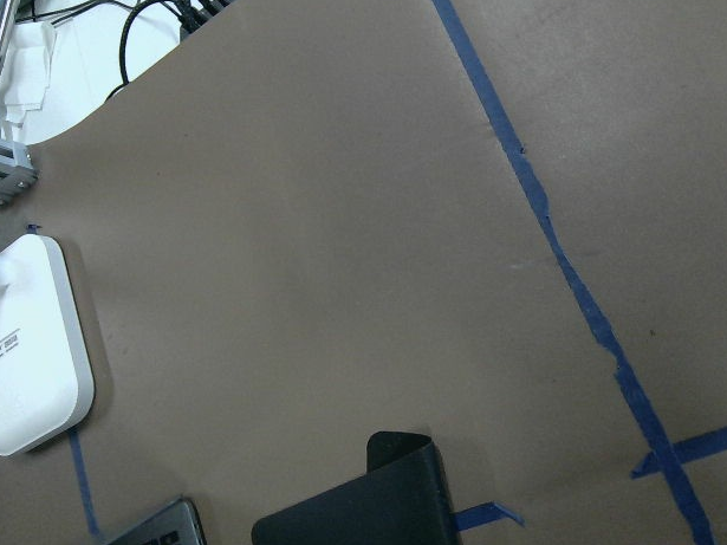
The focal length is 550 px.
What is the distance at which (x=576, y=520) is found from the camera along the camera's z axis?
281 mm

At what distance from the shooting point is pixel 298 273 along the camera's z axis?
14.62 inches

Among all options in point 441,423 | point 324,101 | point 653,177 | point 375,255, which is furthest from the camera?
point 324,101

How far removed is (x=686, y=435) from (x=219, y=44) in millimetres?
407

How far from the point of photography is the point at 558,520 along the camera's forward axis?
285 mm

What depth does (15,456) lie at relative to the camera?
0.469 meters

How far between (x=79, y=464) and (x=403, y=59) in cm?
39.3

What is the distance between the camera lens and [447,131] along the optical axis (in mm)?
338

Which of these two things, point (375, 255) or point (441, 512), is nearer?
point (441, 512)

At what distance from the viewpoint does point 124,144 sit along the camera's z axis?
0.459 m

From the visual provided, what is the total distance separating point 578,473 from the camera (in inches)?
11.17

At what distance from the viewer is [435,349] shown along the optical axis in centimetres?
32.4

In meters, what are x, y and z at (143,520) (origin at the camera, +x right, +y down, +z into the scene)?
(-0.156, 0.176, 0.388)

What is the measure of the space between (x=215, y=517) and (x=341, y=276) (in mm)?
188

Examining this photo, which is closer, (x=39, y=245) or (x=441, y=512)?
(x=441, y=512)

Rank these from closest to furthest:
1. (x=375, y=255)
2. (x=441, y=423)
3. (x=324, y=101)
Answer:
1. (x=441, y=423)
2. (x=375, y=255)
3. (x=324, y=101)

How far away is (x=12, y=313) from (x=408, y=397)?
35.1 centimetres

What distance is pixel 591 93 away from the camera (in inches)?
11.97

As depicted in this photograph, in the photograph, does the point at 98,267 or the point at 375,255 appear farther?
the point at 98,267

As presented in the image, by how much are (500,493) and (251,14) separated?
375 millimetres

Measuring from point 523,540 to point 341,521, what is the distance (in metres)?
0.107

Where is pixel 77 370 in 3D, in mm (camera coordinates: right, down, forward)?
(-224, 77, 429)

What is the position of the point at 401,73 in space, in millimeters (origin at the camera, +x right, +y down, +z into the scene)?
(25, -130, 356)
